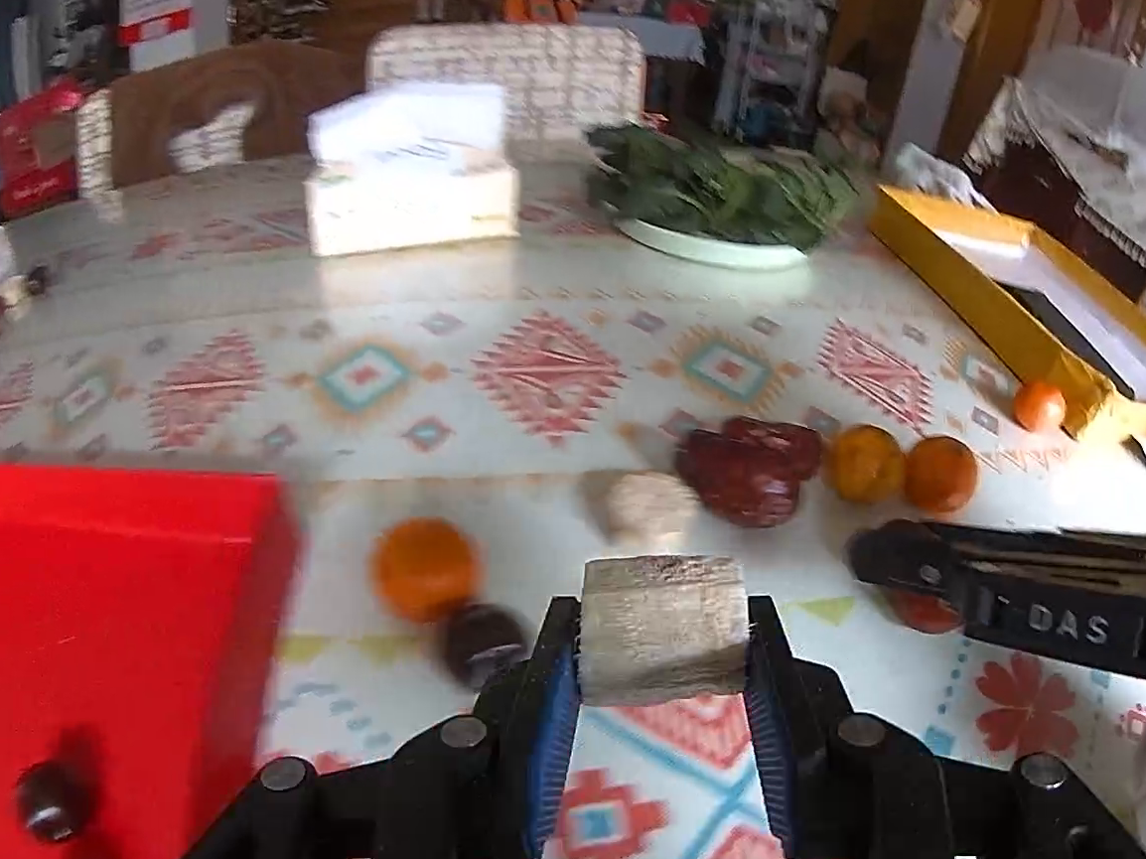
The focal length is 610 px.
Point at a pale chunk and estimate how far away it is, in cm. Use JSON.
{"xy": [665, 631], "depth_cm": 10.4}
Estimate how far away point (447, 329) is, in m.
0.307
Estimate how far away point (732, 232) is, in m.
0.397
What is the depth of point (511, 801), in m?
0.068
